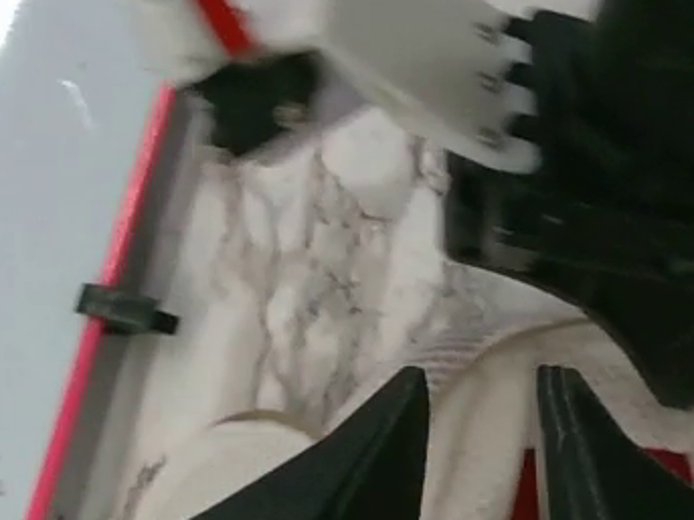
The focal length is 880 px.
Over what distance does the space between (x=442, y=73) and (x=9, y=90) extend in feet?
0.922

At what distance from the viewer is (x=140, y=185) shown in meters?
0.404

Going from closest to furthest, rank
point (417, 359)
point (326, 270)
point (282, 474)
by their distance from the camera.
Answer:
point (282, 474) → point (417, 359) → point (326, 270)

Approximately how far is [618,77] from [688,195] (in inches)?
1.15

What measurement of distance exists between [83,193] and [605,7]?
282 mm

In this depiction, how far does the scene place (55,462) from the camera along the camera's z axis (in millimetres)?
379

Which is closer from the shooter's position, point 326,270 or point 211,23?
point 211,23

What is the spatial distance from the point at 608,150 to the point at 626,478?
103 millimetres

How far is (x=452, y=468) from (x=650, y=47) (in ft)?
0.523

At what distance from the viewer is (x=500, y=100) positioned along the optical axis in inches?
7.51

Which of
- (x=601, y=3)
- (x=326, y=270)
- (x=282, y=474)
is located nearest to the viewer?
(x=282, y=474)

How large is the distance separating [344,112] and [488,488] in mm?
141

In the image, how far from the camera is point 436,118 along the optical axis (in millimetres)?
179

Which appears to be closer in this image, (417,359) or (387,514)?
(387,514)

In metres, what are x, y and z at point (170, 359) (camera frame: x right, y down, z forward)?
(-0.076, 0.044, 0.413)

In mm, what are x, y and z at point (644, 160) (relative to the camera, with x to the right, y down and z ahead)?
(62, -21, 176)

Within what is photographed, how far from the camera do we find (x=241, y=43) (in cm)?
17.9

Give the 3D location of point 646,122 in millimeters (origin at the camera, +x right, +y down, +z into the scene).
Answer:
(61, -28, 172)

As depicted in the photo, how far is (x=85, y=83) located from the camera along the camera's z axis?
16.31 inches

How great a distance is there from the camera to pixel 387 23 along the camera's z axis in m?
0.185

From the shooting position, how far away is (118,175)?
1.329ft

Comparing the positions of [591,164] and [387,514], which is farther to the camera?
[591,164]

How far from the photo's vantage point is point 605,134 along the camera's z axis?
0.179m
